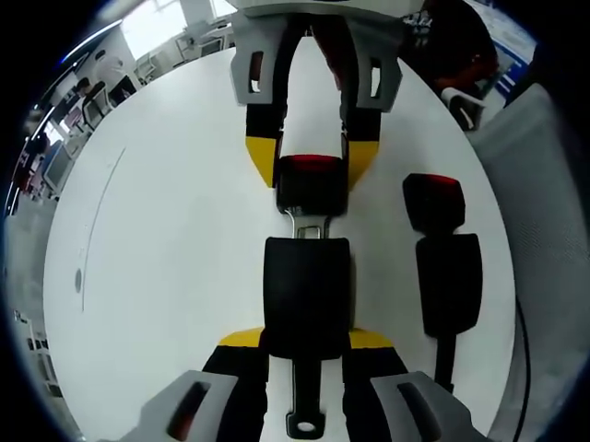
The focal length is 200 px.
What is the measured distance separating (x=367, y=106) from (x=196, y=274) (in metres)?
0.171

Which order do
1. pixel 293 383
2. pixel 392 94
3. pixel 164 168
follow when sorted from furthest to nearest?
pixel 164 168
pixel 293 383
pixel 392 94

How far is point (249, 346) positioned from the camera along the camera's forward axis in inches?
3.10

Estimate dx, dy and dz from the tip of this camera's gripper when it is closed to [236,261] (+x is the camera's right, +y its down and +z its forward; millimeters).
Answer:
(-55, -39, 25)

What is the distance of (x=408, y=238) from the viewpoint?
14.0cm

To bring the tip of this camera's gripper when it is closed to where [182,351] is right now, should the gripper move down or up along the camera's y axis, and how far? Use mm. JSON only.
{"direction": "down", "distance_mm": 38}

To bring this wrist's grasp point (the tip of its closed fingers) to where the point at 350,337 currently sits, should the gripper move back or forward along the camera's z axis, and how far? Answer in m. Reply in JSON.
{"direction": "back", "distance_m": 0.027}

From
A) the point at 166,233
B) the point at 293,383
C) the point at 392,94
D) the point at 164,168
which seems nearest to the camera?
the point at 392,94

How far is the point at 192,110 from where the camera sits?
212mm

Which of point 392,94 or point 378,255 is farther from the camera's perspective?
point 378,255

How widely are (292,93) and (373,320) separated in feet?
0.875

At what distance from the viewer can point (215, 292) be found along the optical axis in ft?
0.437

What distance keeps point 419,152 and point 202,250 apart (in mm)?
231

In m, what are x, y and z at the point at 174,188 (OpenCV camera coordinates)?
(-0.134, -0.048, 0.166)

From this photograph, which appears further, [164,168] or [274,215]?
[164,168]

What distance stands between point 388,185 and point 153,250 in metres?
0.225

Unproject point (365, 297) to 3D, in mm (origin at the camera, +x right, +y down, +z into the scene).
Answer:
(43, 44, 128)

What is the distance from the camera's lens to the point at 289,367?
0.375 feet

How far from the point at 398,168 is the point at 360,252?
3.62 inches

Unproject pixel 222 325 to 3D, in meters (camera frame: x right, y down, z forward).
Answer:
(-0.061, 0.067, 0.125)

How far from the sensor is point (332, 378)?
0.111 metres

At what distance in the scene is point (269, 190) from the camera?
0.158 m

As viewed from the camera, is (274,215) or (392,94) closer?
(392,94)

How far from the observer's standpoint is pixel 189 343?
120 mm

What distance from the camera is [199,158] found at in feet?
0.576

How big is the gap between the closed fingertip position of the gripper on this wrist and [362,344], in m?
0.043

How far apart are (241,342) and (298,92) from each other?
270 millimetres
